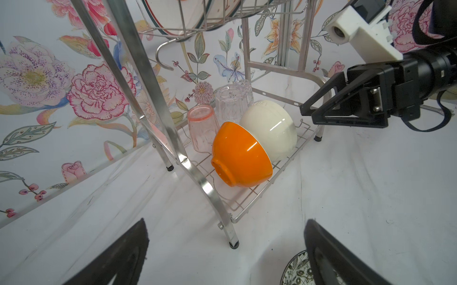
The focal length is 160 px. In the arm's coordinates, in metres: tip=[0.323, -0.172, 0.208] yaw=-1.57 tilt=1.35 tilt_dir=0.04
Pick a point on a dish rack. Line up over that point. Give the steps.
Dish rack: at (151, 83)
Spot straight below the gripper: below the picture
Gap right in the picture ≈ -0.061 m
Gap up in the picture ≈ 0.105 m
Picture right, in the arm's axes = (cos(yaw), sin(yaw)) = (cos(-1.57), sin(-1.57)) = (0.001, -1.000)
Picture up, in the arm's axes = (-sin(yaw), cos(yaw)) = (1.000, 0.001)
Move = gap right · picture right + gap up · picture up = -0.061 · (0.001, -1.000) + 0.105 · (1.000, 0.001) = (0.105, 0.061) m
Goal = tip + move = (0.323, -0.172) + (0.105, 0.061) = (0.428, -0.111) m
Distance to move = √(0.105² + 0.061²) = 0.121 m
Lined up before the move (within 0.02 m)? 0.121 ≥ 0.02, so no
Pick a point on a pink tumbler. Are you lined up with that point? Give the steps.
Pink tumbler: at (202, 128)
Spot straight below the gripper: below the picture
Gap right in the picture ≈ -0.058 m
Gap up in the picture ≈ 0.224 m
Picture right, in the arm's axes = (cos(yaw), sin(yaw)) = (cos(-1.57), sin(-1.57)) = (0.001, -1.000)
Picture up, in the arm's axes = (-sin(yaw), cos(yaw)) = (1.000, 0.001)
Move = gap right · picture right + gap up · picture up = -0.058 · (0.001, -1.000) + 0.224 · (1.000, 0.001) = (0.224, 0.058) m
Goal = tip + move = (0.323, -0.172) + (0.224, 0.058) = (0.547, -0.114) m
Distance to move = √(0.224² + 0.058²) = 0.231 m
Lined up (within 0.02 m)? 0.231 ≥ 0.02, so no
